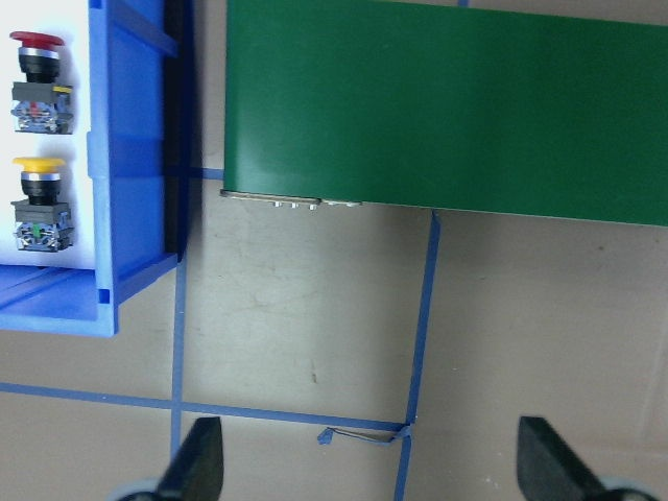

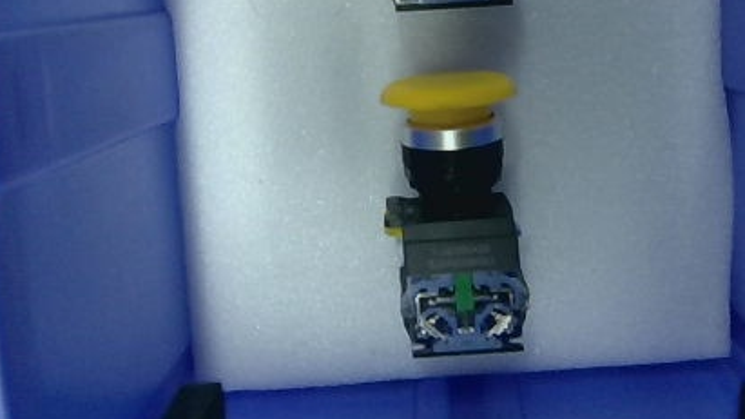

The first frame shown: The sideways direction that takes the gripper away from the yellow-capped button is right.
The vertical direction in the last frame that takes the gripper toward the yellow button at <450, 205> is up.
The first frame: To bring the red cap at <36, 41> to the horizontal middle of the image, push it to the right.
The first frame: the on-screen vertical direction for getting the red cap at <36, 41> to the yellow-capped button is down
